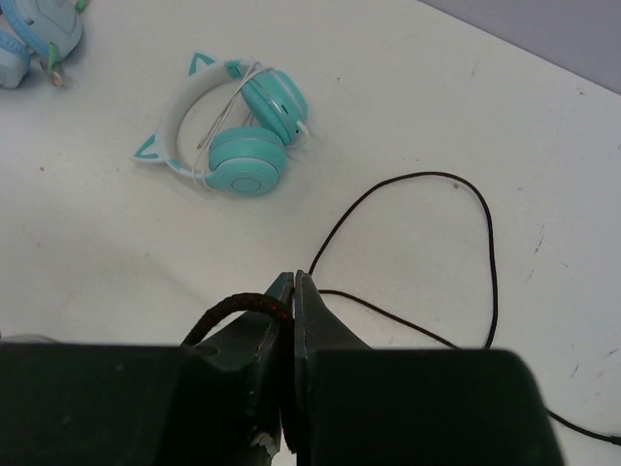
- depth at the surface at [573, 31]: 44.0 cm
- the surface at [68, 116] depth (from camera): 51.8 cm
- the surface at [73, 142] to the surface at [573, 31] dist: 64.1 cm
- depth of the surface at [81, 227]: 47.1 cm
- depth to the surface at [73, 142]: 50.6 cm
